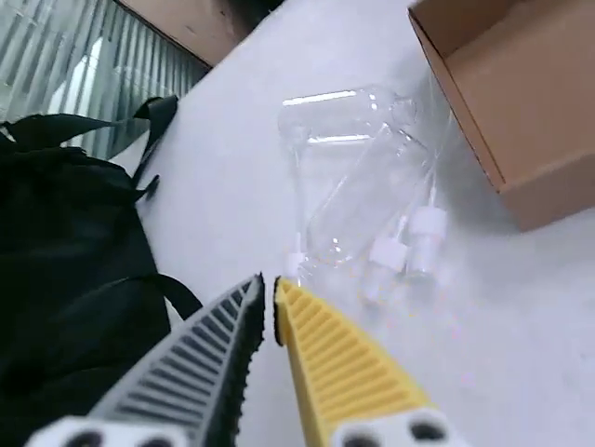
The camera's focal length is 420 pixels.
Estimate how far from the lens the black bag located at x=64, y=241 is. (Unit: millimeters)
It's roughly 429 millimeters from the lens.
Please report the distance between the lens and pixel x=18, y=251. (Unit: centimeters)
40.0 centimeters, roughly.
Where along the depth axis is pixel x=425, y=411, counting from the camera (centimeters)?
Maybe 8.2 centimeters.
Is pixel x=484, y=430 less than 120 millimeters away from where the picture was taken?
no
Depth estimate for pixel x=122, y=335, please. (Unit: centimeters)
Maybe 35.5 centimeters.
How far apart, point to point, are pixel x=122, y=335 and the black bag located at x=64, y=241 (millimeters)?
It's about 139 millimeters.
